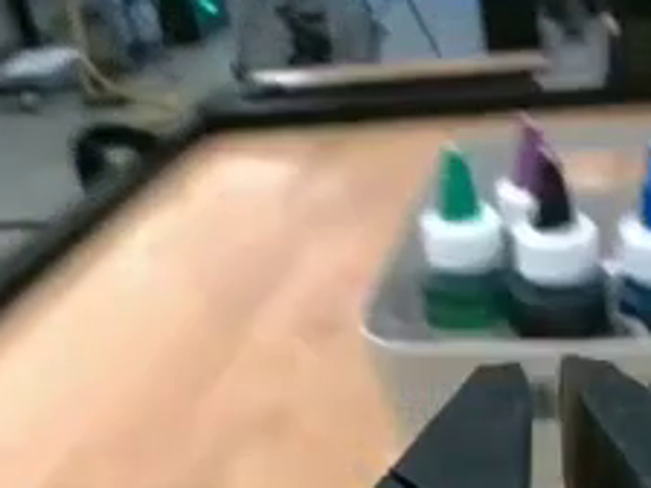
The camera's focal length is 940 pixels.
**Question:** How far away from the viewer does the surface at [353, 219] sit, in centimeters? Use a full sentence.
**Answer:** Looking through the camera, the surface at [353, 219] is about 60.8 centimeters away.

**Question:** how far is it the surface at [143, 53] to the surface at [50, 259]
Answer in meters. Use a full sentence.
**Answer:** The distance separating the surface at [143, 53] and the surface at [50, 259] is roughly 4.753 meters.

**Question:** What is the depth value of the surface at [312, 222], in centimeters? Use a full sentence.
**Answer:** In this image, the depth of the surface at [312, 222] is roughly 61.5 centimeters.

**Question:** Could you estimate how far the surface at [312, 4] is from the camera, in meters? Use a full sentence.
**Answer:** Looking through the camera, the surface at [312, 4] is about 3.627 meters away.

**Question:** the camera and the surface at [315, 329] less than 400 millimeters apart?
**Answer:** No

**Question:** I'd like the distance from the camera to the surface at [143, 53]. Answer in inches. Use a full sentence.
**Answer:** The surface at [143, 53] has a depth from the camera of 204.6 inches.

